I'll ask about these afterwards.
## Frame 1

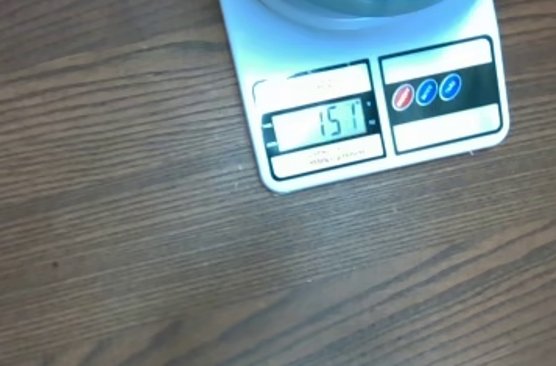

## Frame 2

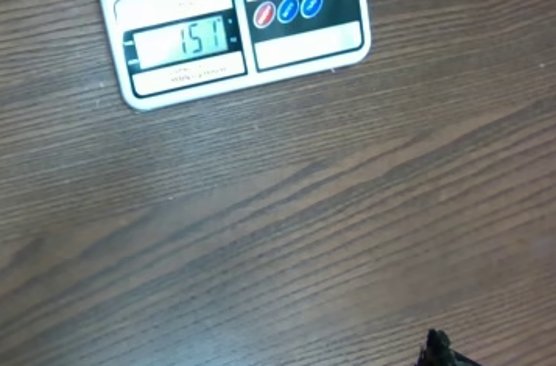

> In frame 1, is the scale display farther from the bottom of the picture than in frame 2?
no
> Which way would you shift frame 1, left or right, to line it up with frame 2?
left
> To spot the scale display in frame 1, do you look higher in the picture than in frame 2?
no
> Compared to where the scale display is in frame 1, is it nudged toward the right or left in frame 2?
left
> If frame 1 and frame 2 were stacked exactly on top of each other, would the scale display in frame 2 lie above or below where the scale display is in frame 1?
above
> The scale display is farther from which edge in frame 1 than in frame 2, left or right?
left
